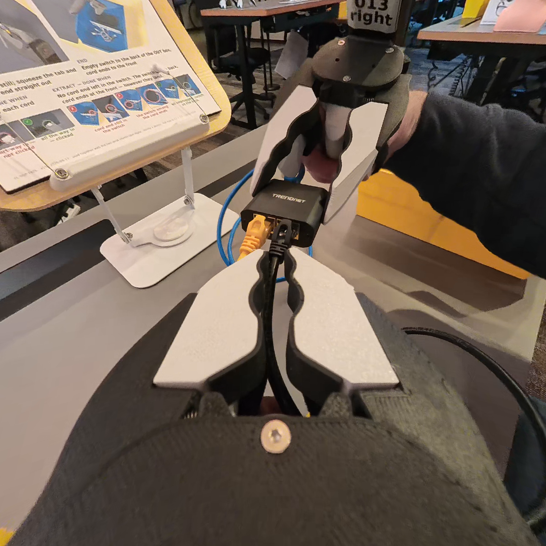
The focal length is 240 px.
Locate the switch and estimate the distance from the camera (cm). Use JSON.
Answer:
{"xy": [285, 210], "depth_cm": 16.1}

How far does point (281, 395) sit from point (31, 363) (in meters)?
0.39

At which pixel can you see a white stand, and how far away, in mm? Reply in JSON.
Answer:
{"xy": [140, 257], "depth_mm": 422}

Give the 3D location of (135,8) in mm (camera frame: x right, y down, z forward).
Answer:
(-187, -360, 326)

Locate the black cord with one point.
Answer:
(271, 294)

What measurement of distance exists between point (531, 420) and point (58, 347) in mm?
565

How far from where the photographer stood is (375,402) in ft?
0.19

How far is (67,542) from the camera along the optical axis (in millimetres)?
38

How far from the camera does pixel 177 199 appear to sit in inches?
20.85

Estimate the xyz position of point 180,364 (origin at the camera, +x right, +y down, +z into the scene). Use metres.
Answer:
(-0.026, 0.026, 0.068)

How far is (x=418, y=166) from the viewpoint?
0.822 ft

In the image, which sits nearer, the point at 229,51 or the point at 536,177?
the point at 536,177

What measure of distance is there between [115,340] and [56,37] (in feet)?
1.21

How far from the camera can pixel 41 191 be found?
0.872 ft

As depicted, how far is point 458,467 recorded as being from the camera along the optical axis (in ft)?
0.16

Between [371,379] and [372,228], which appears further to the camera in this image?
[372,228]

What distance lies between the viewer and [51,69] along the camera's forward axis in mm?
277

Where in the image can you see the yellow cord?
(253, 235)

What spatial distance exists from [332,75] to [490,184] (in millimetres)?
181

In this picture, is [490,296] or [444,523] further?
[490,296]

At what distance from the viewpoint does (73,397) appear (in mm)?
286
